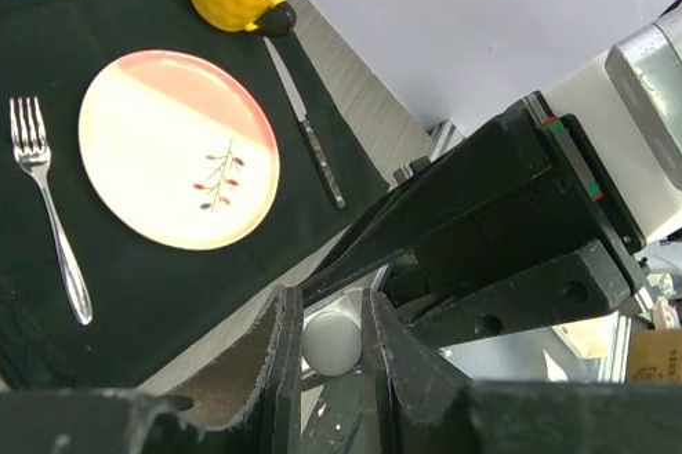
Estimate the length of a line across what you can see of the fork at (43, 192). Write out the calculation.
Actual size ≈ 19.6 cm
Endpoints: (18, 97), (76, 318)
Size in the image = √((76 - 18)² + (318 - 97)²) = 228 px
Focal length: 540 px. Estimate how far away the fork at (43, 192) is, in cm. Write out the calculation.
Depth = focal length · actual size / size in the image = 540 · 19.6 / 228 = 46.4 cm
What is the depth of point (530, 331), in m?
0.846
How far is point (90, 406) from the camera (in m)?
0.033
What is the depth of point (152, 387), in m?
0.475
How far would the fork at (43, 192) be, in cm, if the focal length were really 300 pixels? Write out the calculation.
Depth = focal length · actual size / size in the image = 300 · 19.6 / 228 = 25.8 cm
